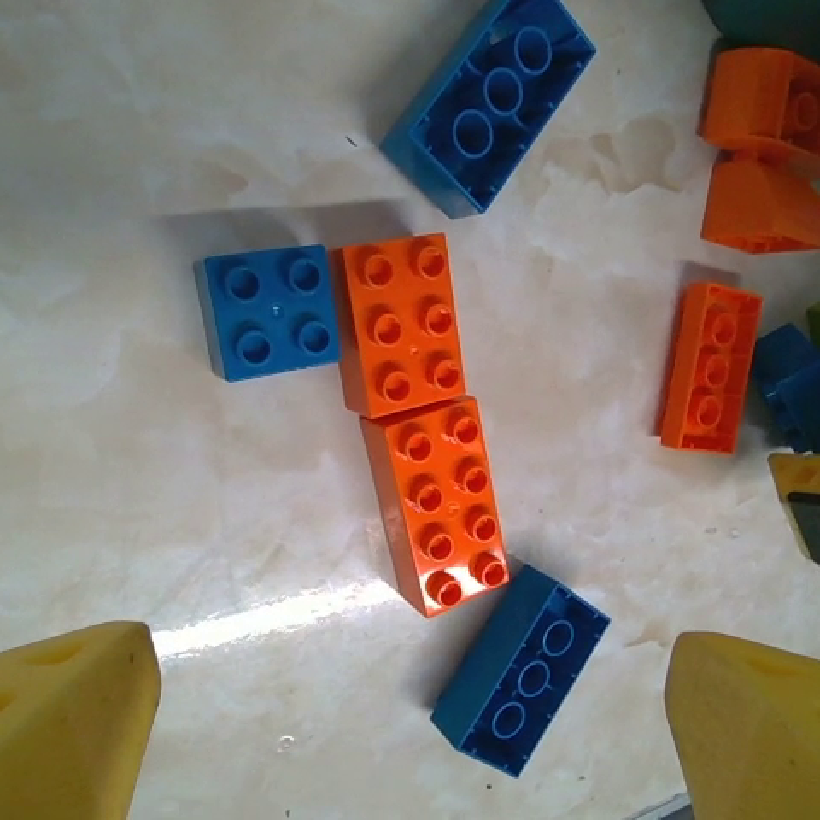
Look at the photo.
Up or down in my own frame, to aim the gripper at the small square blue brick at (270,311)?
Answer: up
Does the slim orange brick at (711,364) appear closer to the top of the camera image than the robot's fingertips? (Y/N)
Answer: Y
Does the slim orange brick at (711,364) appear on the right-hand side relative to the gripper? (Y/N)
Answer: Y
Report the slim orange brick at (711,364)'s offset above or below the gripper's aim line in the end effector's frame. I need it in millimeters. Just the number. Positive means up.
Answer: -25
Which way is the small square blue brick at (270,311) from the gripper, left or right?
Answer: left
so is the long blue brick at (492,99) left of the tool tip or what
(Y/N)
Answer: N
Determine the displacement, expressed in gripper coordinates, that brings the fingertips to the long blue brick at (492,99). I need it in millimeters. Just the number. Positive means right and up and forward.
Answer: 23, 69, 147
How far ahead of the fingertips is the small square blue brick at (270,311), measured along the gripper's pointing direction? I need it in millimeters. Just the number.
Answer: 97
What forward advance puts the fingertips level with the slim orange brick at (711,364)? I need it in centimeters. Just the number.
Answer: 17.6
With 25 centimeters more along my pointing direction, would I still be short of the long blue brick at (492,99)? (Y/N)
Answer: N
